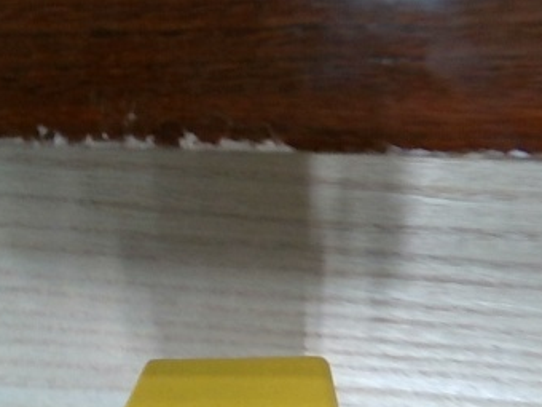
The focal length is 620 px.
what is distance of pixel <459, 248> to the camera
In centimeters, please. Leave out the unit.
20.6
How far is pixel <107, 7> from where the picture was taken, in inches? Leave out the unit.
4.7
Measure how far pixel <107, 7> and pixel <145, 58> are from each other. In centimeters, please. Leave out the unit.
1.2
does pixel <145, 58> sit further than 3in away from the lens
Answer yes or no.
yes
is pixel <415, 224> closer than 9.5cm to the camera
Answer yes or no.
no
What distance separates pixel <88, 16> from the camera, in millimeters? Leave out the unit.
119
